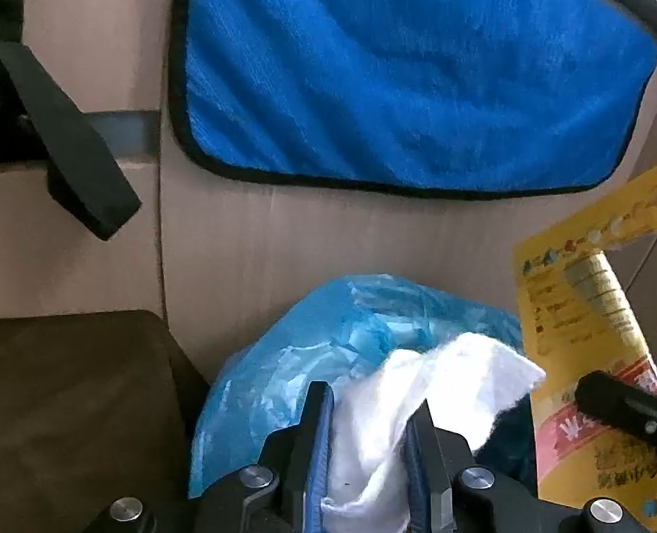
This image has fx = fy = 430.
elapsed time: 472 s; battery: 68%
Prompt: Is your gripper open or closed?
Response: It is partly open, with its fingers around a white piece of material.

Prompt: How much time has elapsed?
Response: 472 seconds have elapsed.

Prompt: How far does the crumpled white tissue located at (419, 397) lie from the point of view of this shot, in metres? A rough figure will do. Tell me briefly.
Response: It's roughly 0.11 m from the lens.

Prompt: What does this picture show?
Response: Your black gripper holds a crumpled white cloth or tissue in front of a shiny blue plastic bag, with a blue cloth edged in black, a dark brown item and a yellow printed packet around it.

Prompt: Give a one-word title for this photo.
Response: Grasping

